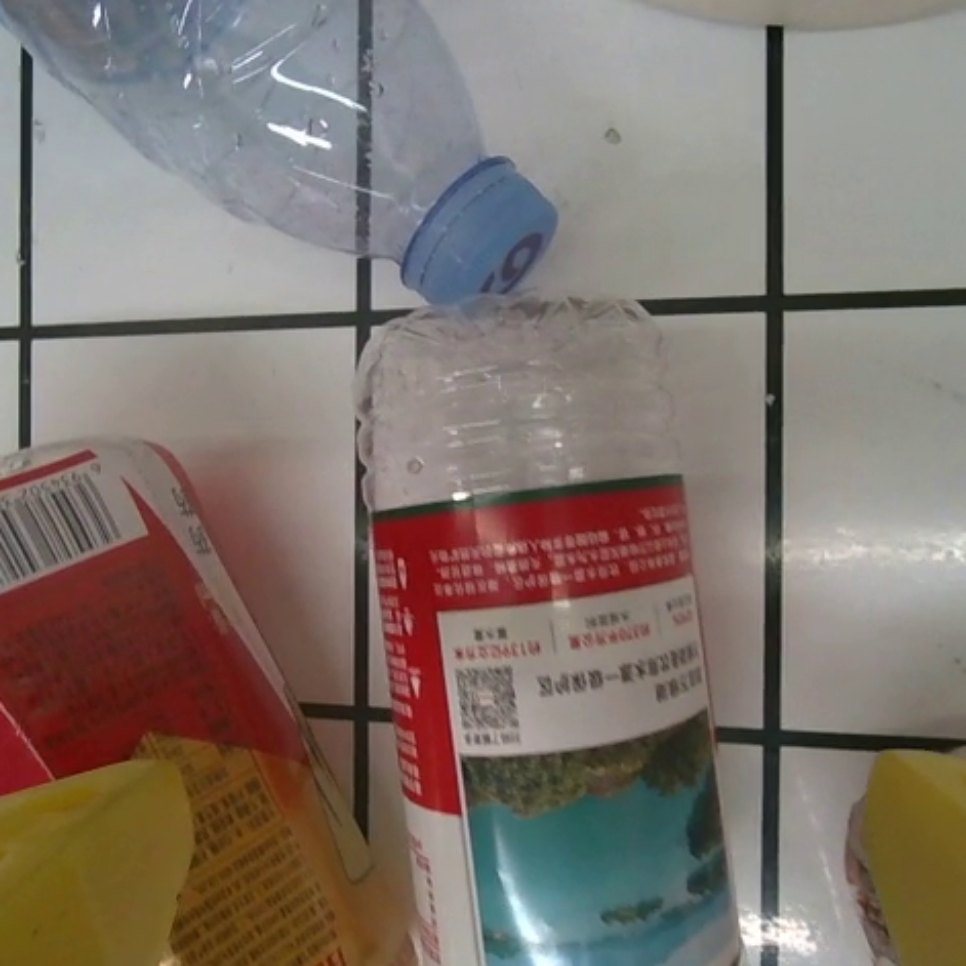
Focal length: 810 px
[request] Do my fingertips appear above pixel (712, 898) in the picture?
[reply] yes
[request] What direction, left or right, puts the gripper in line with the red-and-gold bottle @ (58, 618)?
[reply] left
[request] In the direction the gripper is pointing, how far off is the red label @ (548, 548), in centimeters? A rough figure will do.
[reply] 5 cm
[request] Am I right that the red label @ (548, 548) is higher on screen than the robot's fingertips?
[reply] yes
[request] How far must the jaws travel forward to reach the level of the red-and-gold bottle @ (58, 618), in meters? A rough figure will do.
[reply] 0.06 m
